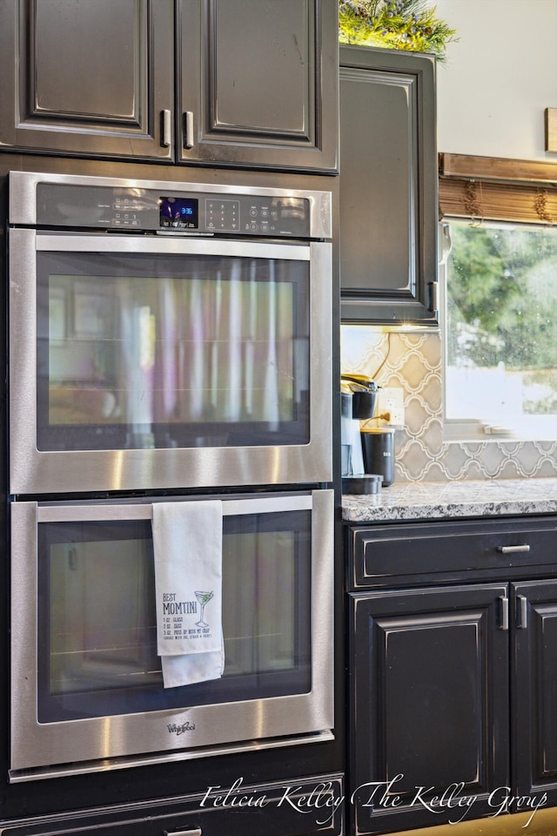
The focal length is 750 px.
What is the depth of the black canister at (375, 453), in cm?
245.1
